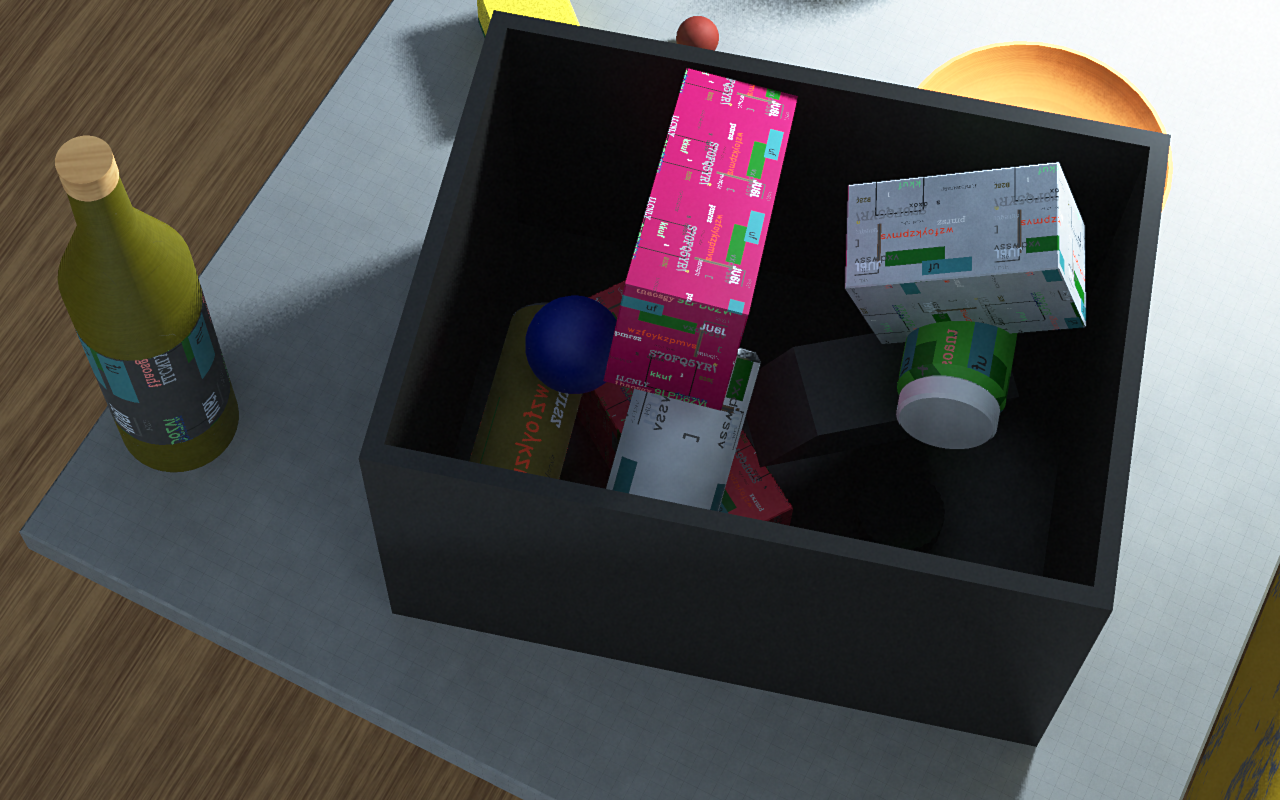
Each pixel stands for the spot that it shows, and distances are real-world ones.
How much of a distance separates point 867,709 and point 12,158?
4.348ft

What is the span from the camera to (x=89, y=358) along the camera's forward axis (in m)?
1.302

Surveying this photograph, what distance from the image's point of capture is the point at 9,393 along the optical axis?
218.5cm

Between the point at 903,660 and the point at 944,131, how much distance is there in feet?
1.014

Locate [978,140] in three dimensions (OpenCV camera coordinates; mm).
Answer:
(198, -152, 1301)

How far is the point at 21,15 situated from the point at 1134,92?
1.351m

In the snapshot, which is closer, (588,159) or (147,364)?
(147,364)

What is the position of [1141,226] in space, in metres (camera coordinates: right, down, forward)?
(0.282, -0.097, 1.246)

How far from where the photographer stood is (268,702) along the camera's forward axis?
204.4 centimetres

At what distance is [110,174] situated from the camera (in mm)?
1159

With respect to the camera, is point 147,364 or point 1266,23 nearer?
point 147,364

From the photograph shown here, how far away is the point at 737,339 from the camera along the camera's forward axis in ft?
3.853

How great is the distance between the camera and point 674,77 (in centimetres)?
130.9

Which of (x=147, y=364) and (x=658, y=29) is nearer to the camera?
(x=147, y=364)

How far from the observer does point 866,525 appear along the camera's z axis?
54.15 inches

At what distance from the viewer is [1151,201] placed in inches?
49.37

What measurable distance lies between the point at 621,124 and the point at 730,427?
22.0cm

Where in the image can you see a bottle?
(142, 319)
